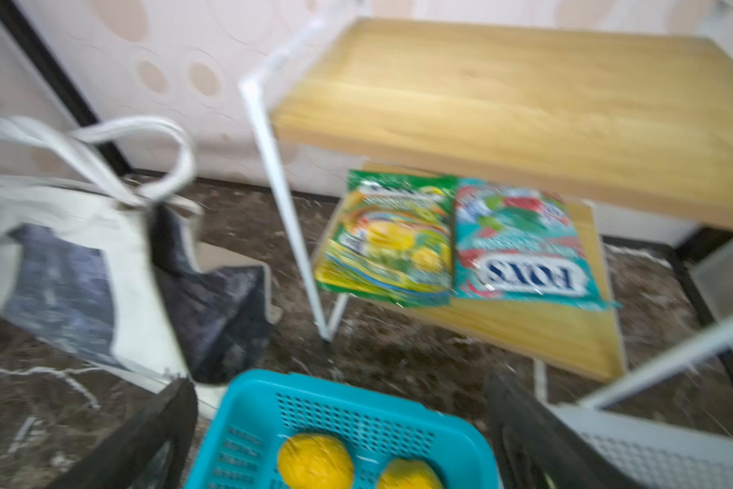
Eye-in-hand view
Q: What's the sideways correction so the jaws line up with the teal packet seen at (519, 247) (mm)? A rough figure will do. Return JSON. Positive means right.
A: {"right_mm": 179}
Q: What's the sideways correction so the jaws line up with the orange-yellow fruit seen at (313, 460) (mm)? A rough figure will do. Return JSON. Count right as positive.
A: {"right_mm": -27}
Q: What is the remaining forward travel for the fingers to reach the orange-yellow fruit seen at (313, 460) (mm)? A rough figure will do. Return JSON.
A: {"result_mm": 106}
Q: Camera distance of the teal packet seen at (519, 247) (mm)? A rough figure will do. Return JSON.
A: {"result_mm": 291}
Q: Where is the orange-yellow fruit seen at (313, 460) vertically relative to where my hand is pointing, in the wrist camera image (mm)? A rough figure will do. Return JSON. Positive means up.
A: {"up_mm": -254}
